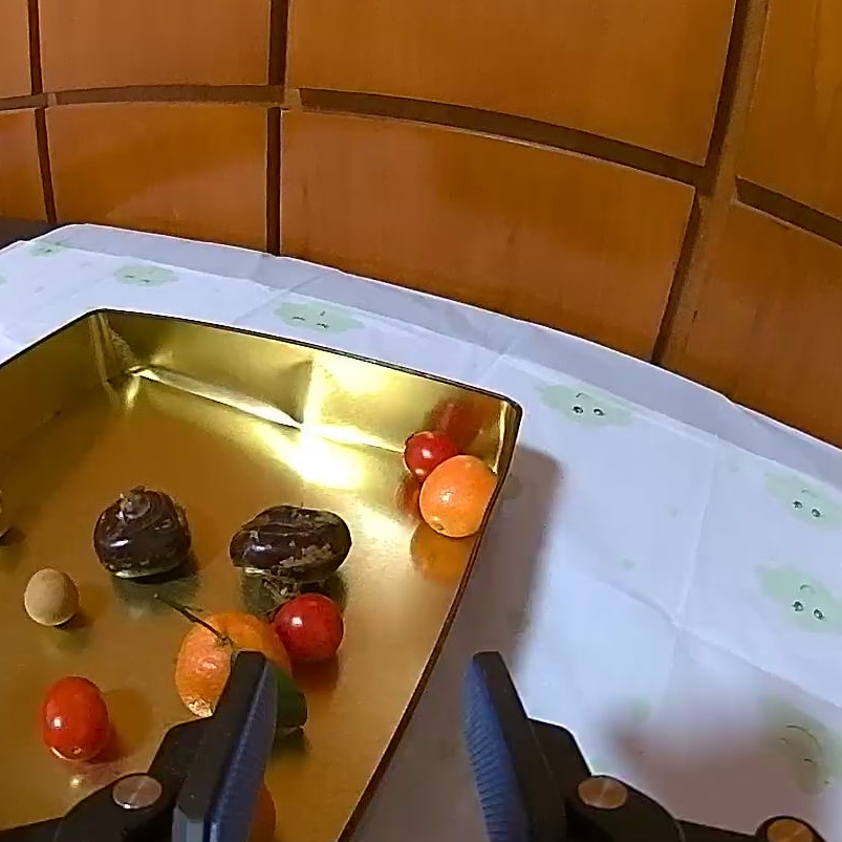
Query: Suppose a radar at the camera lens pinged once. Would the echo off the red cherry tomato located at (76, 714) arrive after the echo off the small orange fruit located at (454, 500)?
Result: no
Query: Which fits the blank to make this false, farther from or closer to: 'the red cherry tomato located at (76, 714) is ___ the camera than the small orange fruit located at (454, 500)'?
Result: farther from
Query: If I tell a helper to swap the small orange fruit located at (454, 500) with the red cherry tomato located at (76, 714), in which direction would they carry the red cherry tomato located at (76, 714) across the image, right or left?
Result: right
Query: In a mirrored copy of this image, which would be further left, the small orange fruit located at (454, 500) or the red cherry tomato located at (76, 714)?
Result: the small orange fruit
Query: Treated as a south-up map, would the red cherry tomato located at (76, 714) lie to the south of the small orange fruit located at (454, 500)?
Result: no
